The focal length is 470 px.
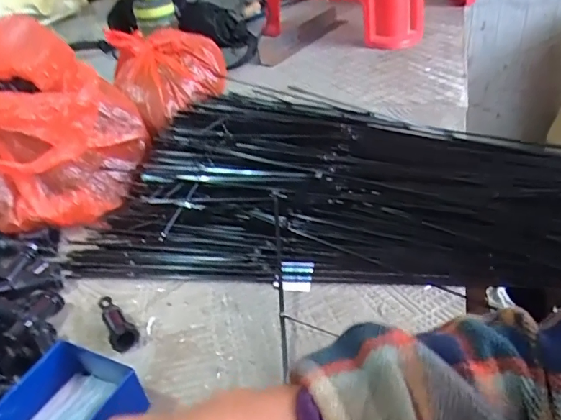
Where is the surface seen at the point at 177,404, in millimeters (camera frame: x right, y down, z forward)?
(-79, 150, 363)

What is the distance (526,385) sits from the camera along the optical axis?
26.0 centimetres

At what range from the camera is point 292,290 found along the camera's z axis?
17.61 inches

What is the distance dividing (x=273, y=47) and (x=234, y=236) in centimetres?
73.2

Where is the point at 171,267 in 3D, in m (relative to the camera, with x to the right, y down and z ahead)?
(-0.114, 0.061, 0.491)

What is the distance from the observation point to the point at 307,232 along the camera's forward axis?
49.0 cm

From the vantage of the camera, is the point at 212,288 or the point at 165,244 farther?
the point at 165,244

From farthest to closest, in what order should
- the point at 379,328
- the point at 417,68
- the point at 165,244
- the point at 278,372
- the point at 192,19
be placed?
the point at 192,19
the point at 417,68
the point at 165,244
the point at 278,372
the point at 379,328

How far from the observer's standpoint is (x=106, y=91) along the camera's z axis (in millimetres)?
683

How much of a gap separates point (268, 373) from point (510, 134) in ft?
5.567

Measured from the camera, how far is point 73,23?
1685 mm

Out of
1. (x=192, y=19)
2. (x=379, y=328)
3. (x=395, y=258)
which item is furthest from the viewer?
(x=192, y=19)

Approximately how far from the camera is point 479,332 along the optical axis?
285 mm

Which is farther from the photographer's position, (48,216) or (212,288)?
(48,216)

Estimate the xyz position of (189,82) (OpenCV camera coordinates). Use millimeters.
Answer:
(-138, -193, 712)

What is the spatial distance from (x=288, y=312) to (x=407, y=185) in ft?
0.605

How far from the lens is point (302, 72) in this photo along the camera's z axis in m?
0.944

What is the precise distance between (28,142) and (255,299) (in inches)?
13.05

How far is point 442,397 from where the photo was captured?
0.254m

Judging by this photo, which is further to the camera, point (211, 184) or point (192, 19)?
point (192, 19)

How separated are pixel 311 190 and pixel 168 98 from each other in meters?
0.312

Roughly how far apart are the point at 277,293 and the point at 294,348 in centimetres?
6.5

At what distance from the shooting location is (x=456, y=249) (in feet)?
1.424
